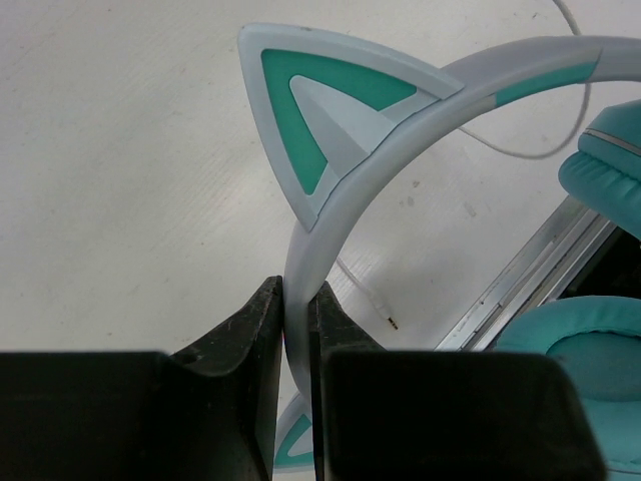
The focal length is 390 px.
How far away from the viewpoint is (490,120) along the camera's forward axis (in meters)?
0.33

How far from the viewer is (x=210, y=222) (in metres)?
0.30

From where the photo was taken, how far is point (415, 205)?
323 millimetres

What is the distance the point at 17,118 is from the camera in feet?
0.92

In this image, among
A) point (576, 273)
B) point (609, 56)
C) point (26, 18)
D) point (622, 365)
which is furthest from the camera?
point (576, 273)

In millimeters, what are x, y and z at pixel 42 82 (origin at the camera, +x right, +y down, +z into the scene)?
(-197, -118, 283)

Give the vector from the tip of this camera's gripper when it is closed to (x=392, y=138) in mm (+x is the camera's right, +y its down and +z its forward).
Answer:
(25, -43, -50)

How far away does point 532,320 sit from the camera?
189 mm

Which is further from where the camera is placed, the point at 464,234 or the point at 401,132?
the point at 464,234

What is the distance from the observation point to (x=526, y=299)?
338 mm

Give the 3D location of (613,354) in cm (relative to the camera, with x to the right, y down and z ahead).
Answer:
(13.1, 4.8, 17.0)

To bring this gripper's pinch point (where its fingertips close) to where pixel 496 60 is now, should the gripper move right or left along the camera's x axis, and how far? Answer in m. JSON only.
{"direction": "right", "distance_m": 0.051}

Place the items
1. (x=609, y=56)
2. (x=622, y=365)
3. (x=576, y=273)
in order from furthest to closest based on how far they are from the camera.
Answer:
1. (x=576, y=273)
2. (x=622, y=365)
3. (x=609, y=56)

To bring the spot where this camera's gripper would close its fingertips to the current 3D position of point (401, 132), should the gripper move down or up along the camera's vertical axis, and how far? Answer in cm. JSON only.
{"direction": "up", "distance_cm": 4.5}

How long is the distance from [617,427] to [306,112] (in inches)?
6.42

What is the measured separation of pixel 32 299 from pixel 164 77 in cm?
19.1

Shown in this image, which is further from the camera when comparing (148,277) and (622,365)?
(148,277)

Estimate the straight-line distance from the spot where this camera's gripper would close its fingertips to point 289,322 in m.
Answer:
0.03

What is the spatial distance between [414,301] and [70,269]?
0.27 m

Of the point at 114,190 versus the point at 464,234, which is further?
the point at 464,234

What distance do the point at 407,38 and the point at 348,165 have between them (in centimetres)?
27.1

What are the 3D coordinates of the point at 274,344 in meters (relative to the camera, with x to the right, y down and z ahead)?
(-0.011, 0.028, 0.111)

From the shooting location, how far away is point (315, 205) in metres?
0.11

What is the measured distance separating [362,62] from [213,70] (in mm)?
242

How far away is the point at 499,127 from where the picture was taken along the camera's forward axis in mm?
332

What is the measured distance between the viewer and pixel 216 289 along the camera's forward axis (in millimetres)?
303

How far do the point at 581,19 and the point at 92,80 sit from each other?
40.8 centimetres
